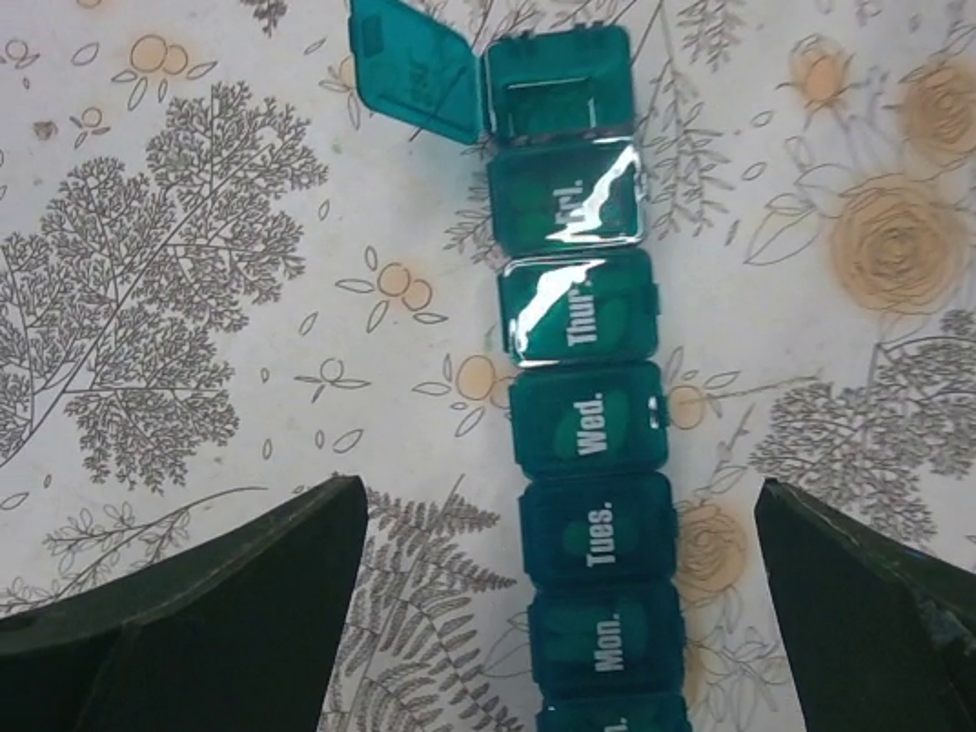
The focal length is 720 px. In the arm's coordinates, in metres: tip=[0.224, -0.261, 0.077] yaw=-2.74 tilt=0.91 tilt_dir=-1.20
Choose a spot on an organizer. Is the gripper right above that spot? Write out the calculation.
Organizer: pixel (549, 99)
Spot straight below the gripper: (559, 485)
Error right in the picture ~ -0.002 m
Error up in the picture ~ 0.097 m
Picture right, in the arm's axes = (cos(yaw), sin(yaw)) = (cos(-2.74), sin(-2.74)) = (-0.920, -0.391)
Picture up, in the arm's axes = (-sin(yaw), cos(yaw)) = (0.391, -0.920)
Move = error right * picture right + error up * picture up = -0.002 * (-0.920, -0.391) + 0.097 * (0.391, -0.920) = (0.040, -0.088) m
Goal = tip + move = (0.224, -0.261) + (0.040, -0.088) = (0.264, -0.349) m
Distance to move = sqrt(0.040**2 + (-0.088)**2) = 0.097 m
Lined up (within 0.02 m)? 0.097 >= 0.02, so no
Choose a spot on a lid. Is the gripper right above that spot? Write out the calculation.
Lid: pixel (419, 68)
Spot straight below the gripper: (559, 485)
Error right in the picture ~ -0.032 m
Error up in the picture ~ 0.097 m
Picture right, in the arm's axes = (cos(yaw), sin(yaw)) = (cos(-2.74), sin(-2.74)) = (-0.920, -0.391)
Picture up, in the arm's axes = (-sin(yaw), cos(yaw)) = (0.391, -0.920)
Move = error right * picture right + error up * picture up = -0.032 * (-0.920, -0.391) + 0.097 * (0.391, -0.920) = (0.067, -0.077) m
Goal = tip + move = (0.224, -0.261) + (0.067, -0.077) = (0.291, -0.338) m
Distance to move = sqrt(0.067**2 + (-0.077)**2) = 0.102 m
Lined up (within 0.02 m)? 0.102 >= 0.02, so no
